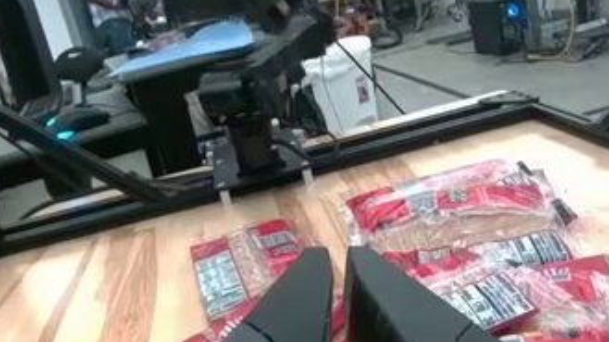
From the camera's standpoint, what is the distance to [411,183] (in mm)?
570

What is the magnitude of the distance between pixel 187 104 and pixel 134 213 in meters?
0.463

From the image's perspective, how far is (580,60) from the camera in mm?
4392

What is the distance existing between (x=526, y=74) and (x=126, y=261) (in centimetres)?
416.9

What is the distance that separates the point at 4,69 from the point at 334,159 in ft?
4.287

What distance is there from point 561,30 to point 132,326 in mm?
5030

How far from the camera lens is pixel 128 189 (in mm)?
754

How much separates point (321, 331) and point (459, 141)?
0.751m

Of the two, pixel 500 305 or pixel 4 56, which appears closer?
pixel 500 305

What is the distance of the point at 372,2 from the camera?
17.263 ft

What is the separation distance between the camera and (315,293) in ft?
0.275

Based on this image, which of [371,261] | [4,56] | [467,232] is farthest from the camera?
[4,56]

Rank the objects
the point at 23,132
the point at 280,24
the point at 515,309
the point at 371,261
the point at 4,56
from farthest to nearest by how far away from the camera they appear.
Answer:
1. the point at 4,56
2. the point at 23,132
3. the point at 280,24
4. the point at 515,309
5. the point at 371,261

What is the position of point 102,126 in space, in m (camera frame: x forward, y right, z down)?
(1.149, -0.391, -0.086)

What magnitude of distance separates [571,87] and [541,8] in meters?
1.394

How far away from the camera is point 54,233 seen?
74.9cm

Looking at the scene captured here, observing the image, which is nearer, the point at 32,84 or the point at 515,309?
the point at 515,309

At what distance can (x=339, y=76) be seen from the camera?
3717mm

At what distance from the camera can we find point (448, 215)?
1.629ft

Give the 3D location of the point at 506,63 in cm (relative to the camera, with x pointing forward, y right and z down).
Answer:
(477.6, 157.2, -83.9)

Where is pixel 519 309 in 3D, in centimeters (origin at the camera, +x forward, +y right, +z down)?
(36.7, 12.9, 8.4)

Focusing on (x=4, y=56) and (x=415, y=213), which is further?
(x=4, y=56)

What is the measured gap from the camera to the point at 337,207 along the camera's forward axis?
2.166 feet
